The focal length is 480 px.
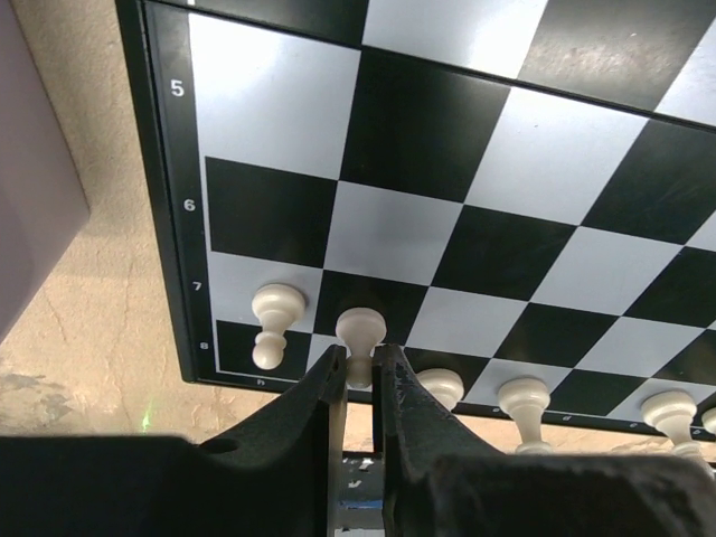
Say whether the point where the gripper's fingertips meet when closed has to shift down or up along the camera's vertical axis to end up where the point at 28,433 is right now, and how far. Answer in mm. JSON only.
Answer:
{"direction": "down", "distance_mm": 63}

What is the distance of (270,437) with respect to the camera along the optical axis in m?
0.076

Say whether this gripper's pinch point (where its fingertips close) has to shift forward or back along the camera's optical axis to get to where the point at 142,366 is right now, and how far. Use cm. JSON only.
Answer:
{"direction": "forward", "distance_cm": 6.5}

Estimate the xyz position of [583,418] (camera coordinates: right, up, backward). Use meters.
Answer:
(0.096, -0.064, -0.196)

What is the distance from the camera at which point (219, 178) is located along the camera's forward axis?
4.68 inches

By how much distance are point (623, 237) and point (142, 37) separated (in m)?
0.121

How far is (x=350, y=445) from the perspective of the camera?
0.261m

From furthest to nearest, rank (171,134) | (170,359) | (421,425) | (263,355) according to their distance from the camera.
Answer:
(170,359) > (263,355) > (171,134) > (421,425)

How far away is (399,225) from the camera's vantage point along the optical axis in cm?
12.5

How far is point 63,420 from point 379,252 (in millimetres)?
216

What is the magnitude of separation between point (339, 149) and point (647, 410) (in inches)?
6.32

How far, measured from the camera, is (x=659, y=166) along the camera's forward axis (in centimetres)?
10.7

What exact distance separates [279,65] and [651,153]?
8.4 cm

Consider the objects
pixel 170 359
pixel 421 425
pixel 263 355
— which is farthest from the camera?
pixel 170 359

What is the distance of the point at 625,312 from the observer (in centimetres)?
14.5

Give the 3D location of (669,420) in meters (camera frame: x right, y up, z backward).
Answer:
(0.121, -0.059, -0.176)

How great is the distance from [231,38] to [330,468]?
86 mm

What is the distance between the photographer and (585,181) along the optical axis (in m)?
0.111

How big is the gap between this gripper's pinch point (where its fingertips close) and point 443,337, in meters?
0.028

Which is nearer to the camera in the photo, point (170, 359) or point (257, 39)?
point (257, 39)

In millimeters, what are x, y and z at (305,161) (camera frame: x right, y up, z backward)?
(-12, 25, -113)

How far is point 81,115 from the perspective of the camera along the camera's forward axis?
0.127m

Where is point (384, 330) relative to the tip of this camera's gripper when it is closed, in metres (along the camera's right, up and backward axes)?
(0.005, 0.007, -0.003)

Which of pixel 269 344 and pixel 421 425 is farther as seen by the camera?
pixel 269 344

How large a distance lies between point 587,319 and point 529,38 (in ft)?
0.307

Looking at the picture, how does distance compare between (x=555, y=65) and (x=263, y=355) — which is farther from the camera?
(x=263, y=355)

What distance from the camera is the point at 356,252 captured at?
0.133 m
